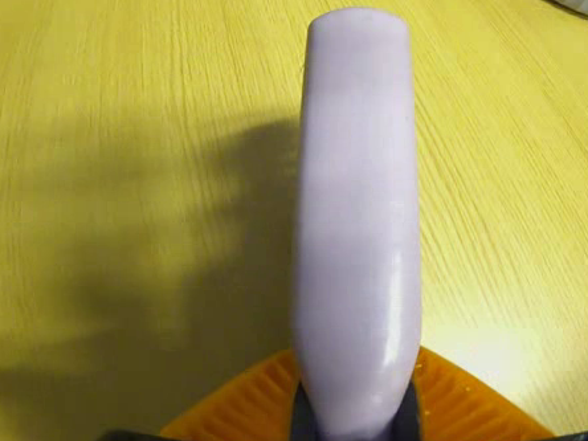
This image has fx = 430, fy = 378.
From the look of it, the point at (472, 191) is 0.235m from the camera.
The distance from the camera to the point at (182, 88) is 0.255m.
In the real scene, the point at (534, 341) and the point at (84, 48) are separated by 0.373m, point to point.
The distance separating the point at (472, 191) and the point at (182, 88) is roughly 0.196m.
